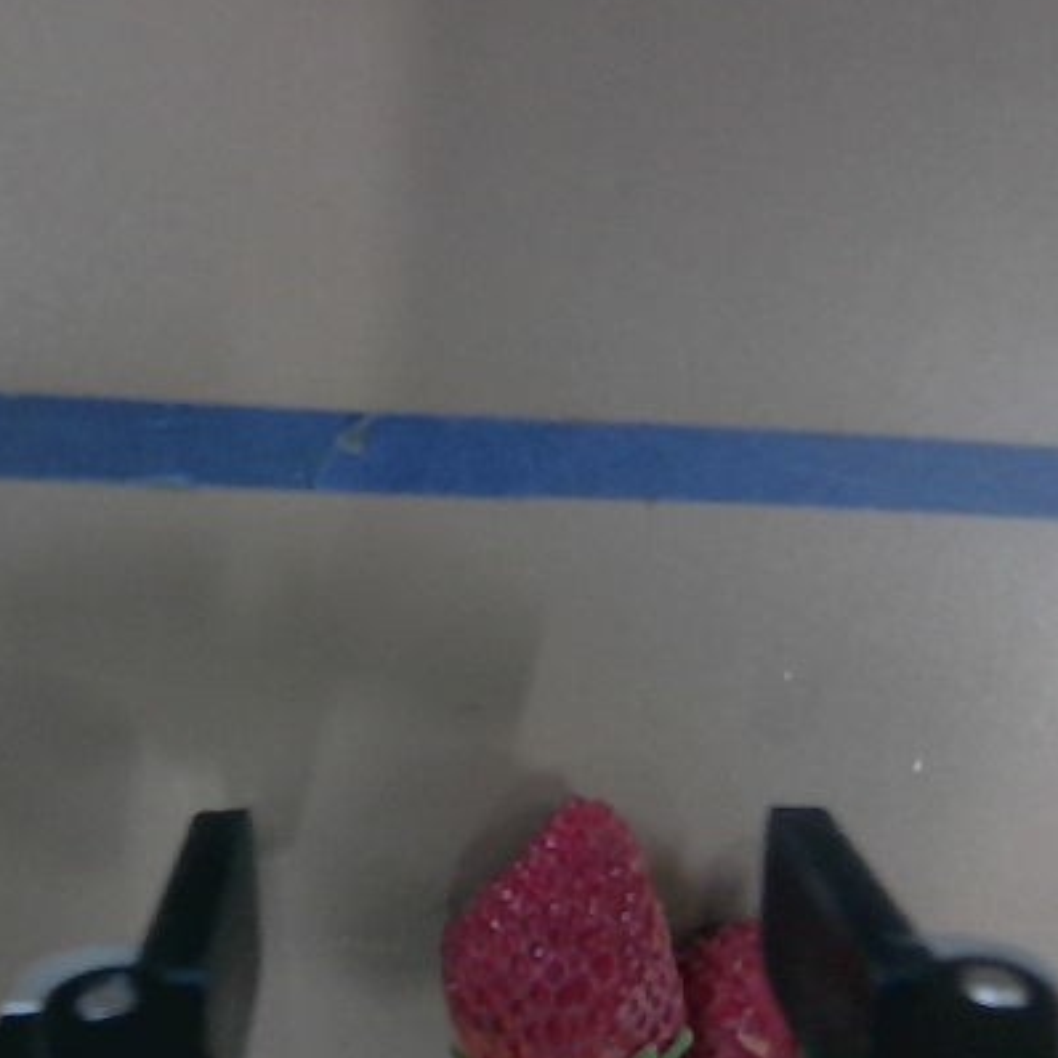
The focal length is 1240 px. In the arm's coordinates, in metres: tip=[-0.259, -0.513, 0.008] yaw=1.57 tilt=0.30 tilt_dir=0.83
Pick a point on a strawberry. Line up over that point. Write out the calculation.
Strawberry: pixel (564, 992)
Spot straight below the gripper: (512, 872)
Error right in the picture ≈ 0.003 m
Error up in the picture ≈ -0.009 m
Picture right, in the arm's axes = (cos(yaw), sin(yaw)) = (cos(1.57), sin(1.57)) = (0.001, 1.000)
Picture up, in the arm's axes = (-sin(yaw), cos(yaw)) = (-1.000, 0.001)
Move = error right × picture right + error up × picture up = 0.003 × (0.001, 1.000) + (-0.009) × (-1.000, 0.001) = (0.009, 0.003) m
New position = tip + move = (-0.259, -0.513) + (0.009, 0.003) = (-0.250, -0.510) m
Distance to move = √(0.009² + 0.003²) = 0.009 m
Lined up to begin with (within 0.02 m)? 0.009 < 0.02, so yes
